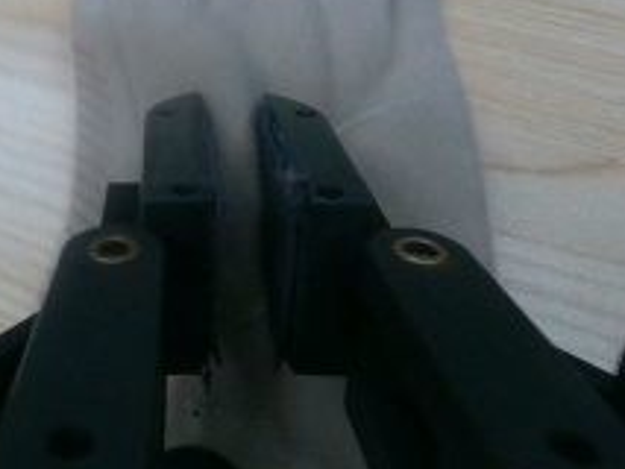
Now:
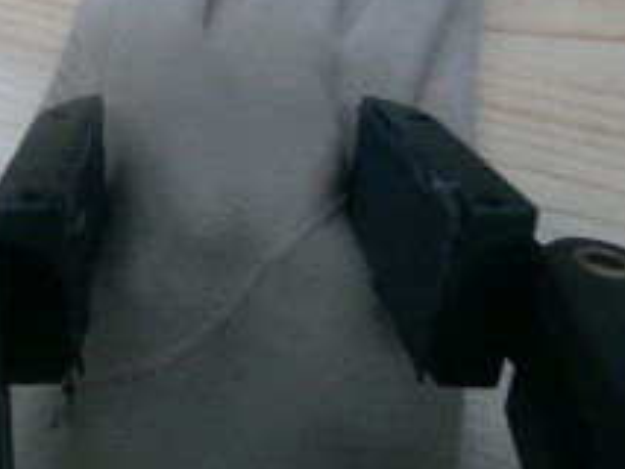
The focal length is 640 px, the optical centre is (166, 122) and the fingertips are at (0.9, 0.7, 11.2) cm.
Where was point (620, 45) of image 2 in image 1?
[544, 178]
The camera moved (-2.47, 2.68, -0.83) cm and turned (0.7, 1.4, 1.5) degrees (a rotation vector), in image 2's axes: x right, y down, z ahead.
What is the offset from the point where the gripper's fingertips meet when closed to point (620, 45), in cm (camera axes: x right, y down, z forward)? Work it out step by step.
In image 1: (544, 178)
Lens distortion: small
Corrected for the turn = (544, 178) rotated by (-0.7, -1.4, -1.5) degrees = (525, 175)
Parallax in y = 175 - 45 = 130 px
Pixels from centre = 175 - 122 = 53 px
Depth = (focal length * move down - pixels from centre * move ahead) / parallax = (640 * 2.68 - 53 * (-0.83)) / 130 = (1715.2 - (-43.99)) / 130 = 1759.19 / 130 = 13.5 cm
Right of the camera = (x - centre x) * depth / focal length = (620 - 166) * 13.5 / 640 = 9.6 cm
Down from the camera = (y - centre y) * depth / focal length = (45 - 122) * 13.5 / 640 = -1.6 cm
From the fingertips = (right, down, depth) - fingertips = (9.6, -1.6, 13.5) - (0.9, 0.7, 11.2) = (8.7, -2.3, 2.3) cm
Is that point where the fingertips would close? no
